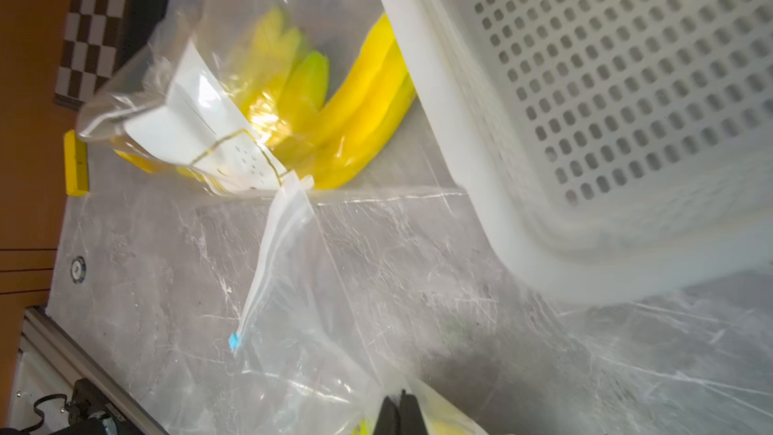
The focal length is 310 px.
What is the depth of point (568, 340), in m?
0.219
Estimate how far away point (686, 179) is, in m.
0.194
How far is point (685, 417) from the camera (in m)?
0.192
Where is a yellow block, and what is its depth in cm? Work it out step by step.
Location: (76, 179)
Endpoints: (73, 130), (77, 196)
Apparent size = √((77 - 73)² + (196 - 130)²) = 66 px
True size ≈ 9.6 cm
Depth = focal length · true size / apparent size = 310 · 9.6 / 66 = 45.1 cm
